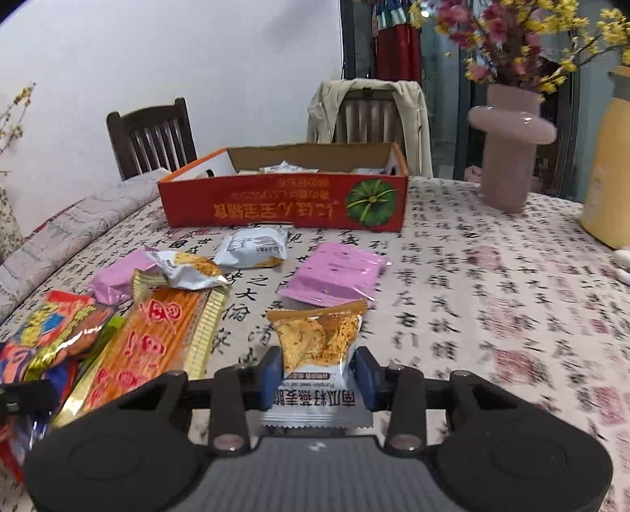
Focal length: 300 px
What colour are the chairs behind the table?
Dark brown
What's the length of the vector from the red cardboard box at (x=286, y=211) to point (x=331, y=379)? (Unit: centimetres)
about 26.3 centimeters
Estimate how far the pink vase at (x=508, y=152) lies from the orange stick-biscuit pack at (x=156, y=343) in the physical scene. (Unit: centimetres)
about 49.5 centimeters
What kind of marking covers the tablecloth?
Dark written characters
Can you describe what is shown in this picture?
A black gripper is at a small snack packet on a cloth-covered table, with more wrapped snacks, an open box and vases of flowers around it.
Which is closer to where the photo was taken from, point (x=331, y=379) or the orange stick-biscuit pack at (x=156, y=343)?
point (x=331, y=379)
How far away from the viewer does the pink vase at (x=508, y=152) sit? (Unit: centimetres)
about 36.8 centimeters
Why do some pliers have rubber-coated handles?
The rubber makes them more comfortable and less likely to slip in the hand.
